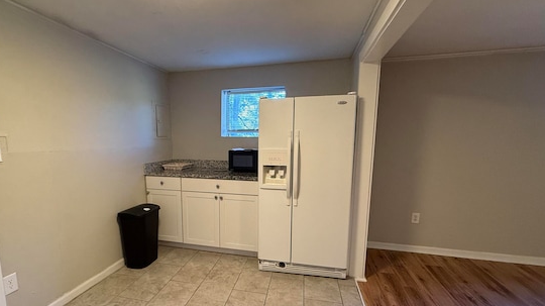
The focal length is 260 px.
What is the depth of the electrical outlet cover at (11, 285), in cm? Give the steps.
Edge pixels: (9, 274), (12, 293)
Real size ≈ 12.9 cm
Size in pixels = √((12 − 9)² + (293 − 274)²) = 19 px
Depth = focal length × real size ÷ size in pixels = 260 × 12.9 ÷ 19 = 176.5 cm
